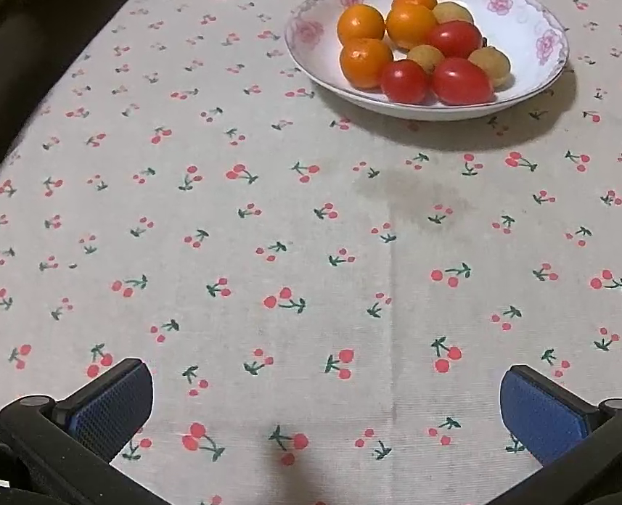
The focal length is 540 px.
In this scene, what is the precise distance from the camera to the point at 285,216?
0.955 ft

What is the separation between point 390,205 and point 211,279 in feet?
0.335

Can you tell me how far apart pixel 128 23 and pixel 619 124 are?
0.415m

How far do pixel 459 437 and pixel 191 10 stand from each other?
416mm

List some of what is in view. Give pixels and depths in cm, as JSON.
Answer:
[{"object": "faint darker stain", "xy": [405, 191], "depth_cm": 29.3}]

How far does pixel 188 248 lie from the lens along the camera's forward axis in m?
0.284

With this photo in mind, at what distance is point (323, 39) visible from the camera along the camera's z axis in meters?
0.365

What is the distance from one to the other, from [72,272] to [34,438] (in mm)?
215

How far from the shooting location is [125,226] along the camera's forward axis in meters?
0.296

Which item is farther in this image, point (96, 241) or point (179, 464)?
point (96, 241)

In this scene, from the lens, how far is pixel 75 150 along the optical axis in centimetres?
33.9

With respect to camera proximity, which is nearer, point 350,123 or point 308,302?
point 308,302

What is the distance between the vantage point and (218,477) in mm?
211

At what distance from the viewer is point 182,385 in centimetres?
23.8

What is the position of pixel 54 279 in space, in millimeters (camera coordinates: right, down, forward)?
(-142, 15, 278)

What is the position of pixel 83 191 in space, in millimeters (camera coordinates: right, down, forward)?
(-142, -38, 317)

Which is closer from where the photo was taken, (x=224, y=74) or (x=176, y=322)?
(x=176, y=322)

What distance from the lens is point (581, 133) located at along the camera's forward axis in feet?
1.003
